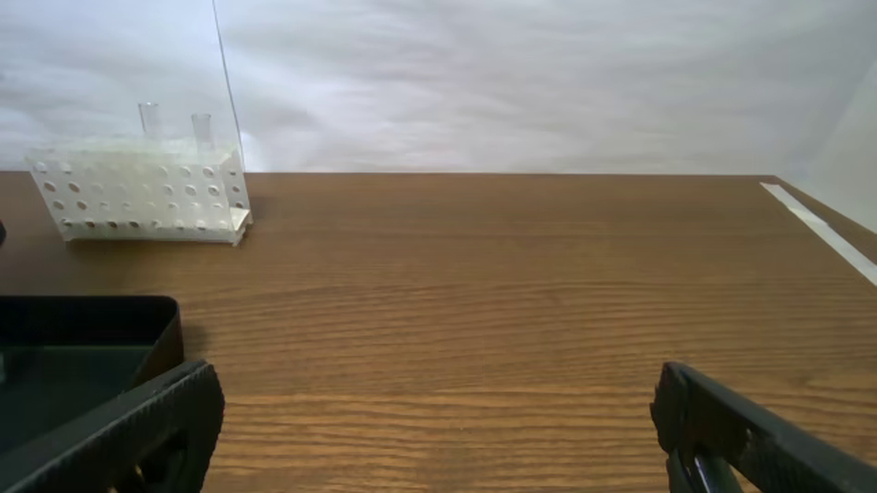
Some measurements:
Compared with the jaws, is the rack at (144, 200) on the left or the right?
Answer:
I'm going with left.
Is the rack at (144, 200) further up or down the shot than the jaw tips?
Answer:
The rack at (144, 200) is further up in the shot.
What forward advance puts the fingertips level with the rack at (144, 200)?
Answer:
Roughly 30.0 cm.
